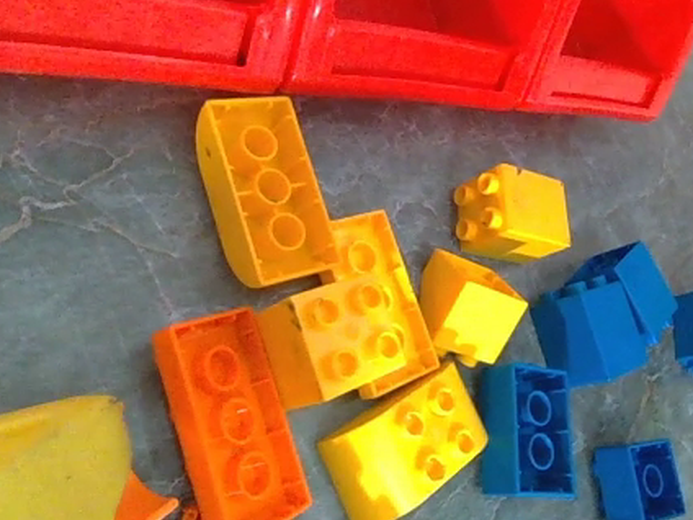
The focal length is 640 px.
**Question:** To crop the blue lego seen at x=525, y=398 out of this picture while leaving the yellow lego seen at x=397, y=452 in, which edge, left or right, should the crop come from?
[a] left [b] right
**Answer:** [b] right

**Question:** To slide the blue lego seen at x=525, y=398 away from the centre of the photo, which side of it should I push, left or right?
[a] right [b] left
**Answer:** [b] left

